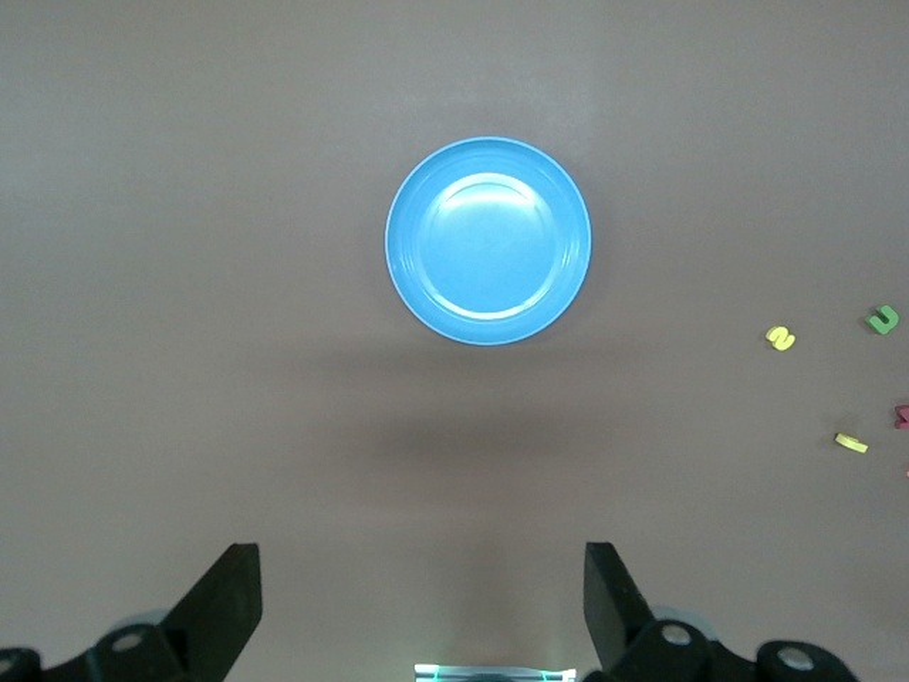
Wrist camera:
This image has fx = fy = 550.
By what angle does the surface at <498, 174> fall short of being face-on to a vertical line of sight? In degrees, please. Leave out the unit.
9
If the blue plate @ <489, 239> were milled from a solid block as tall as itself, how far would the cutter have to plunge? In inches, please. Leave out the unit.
0.7
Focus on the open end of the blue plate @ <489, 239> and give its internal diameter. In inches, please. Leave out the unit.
7.2
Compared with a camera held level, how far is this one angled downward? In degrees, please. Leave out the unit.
78
